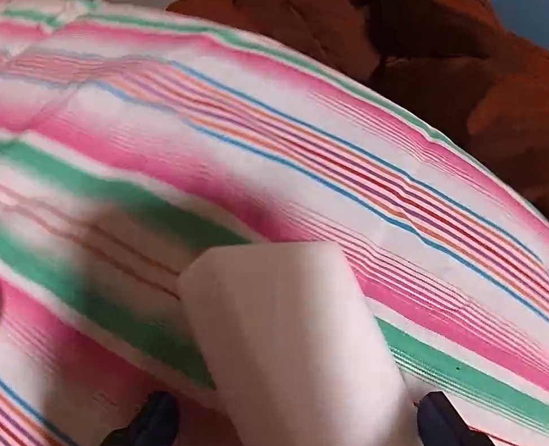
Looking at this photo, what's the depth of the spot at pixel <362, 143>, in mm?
180 millimetres
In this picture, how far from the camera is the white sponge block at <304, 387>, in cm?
9.3 centimetres
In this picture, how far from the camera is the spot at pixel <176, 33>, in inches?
8.3 inches
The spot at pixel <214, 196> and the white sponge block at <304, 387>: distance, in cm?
9.0 centimetres
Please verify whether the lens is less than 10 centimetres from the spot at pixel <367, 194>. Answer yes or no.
no
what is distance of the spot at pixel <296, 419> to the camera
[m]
0.088 metres
